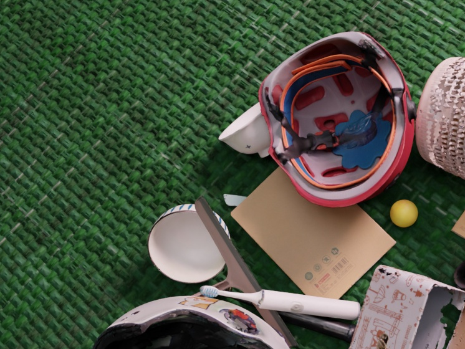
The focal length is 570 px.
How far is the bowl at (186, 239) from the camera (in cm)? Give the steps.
Edges: (168, 209), (206, 281)
Physical span parallel to the image plane ≈ 11.9 cm
Apparent span = √((206 - 168)² + (281 - 209)²) = 81 px
Distance = focal length × physical span / apparent span = 570 × 11.9 / 81 = 83.7 cm
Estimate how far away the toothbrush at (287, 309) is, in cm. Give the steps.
Edges: (213, 287), (354, 330)
Physical span parallel to the image plane ≈ 21.2 cm
Apparent span = √((354 - 213)² + (330 - 287)²) = 147 px
Distance = focal length × physical span / apparent span = 570 × 21.2 / 147 = 82.2 cm
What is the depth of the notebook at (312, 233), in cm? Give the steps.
Edges: (263, 180), (361, 276)
Physical span parallel to the image plane ≈ 20.3 cm
Apparent span = √((361 - 263)² + (276 - 180)²) = 137 px
Distance = focal length × physical span / apparent span = 570 × 20.3 / 137 = 84.5 cm
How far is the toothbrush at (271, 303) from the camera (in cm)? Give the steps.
Edges: (200, 290), (360, 311)
Physical span parallel to the image plane ≈ 21.9 cm
Apparent span = √((360 - 200)² + (311 - 290)²) = 161 px
Distance = focal length × physical span / apparent span = 570 × 21.9 / 161 = 77.5 cm
